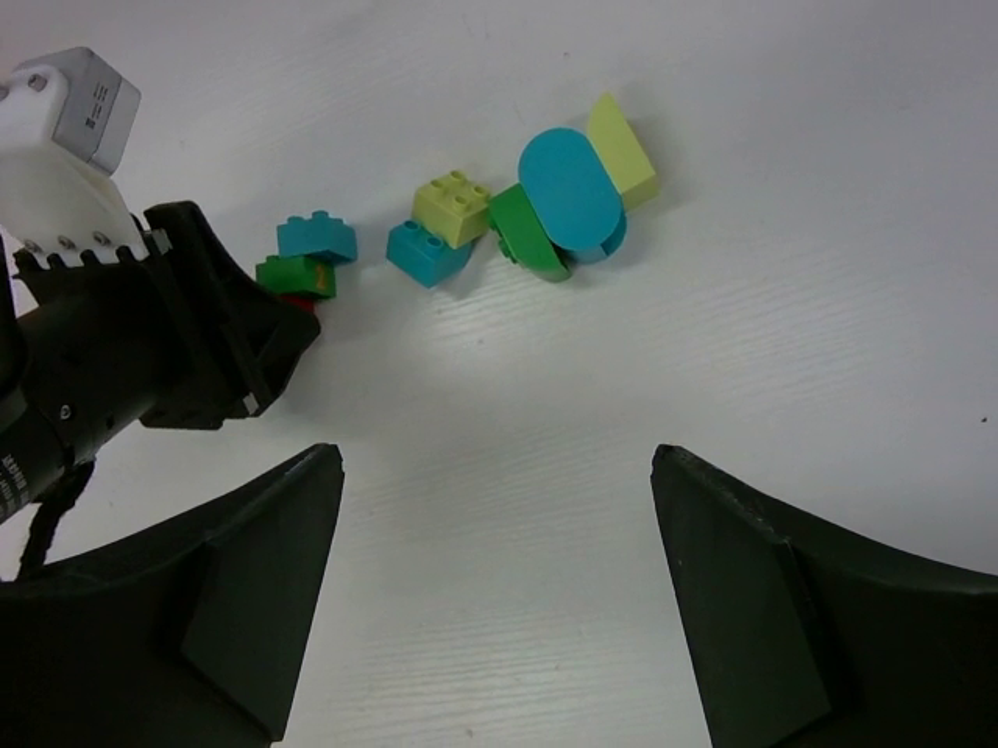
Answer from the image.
Prompt: Wiping the photo from its right edge toward its left edge, which gets reached sooner, the yellow-green brick located at (x=629, y=167) or the blue brick located at (x=417, y=253)?
Response: The yellow-green brick.

Prompt: Always grabbing the leftmost remaining item in view, which of the blue brick located at (x=417, y=253) or the yellow-green brick located at (x=629, y=167) gets picked second?
Response: The yellow-green brick.

